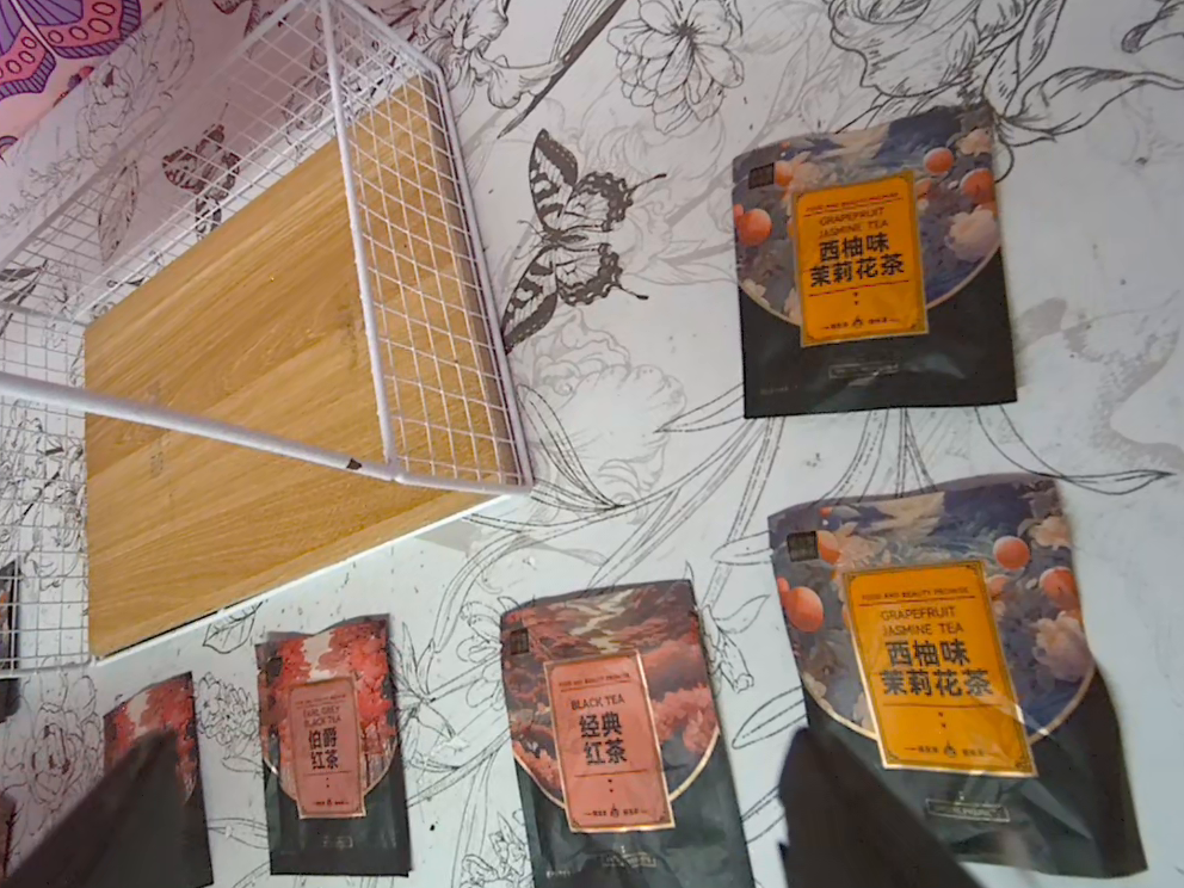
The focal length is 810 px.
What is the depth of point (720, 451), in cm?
27.5
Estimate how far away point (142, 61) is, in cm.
56.9
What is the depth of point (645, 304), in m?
0.303
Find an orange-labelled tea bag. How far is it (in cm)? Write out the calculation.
Location: (874, 272)
Edge pixels: (862, 129), (880, 408)
Size in the image = sqrt((880 - 862)^2 + (408 - 129)^2) = 280 px
Real size: about 8.6 cm
Distance from the camera = focal length * real size / size in the image = 810 * 8.6 / 280 = 24.9 cm
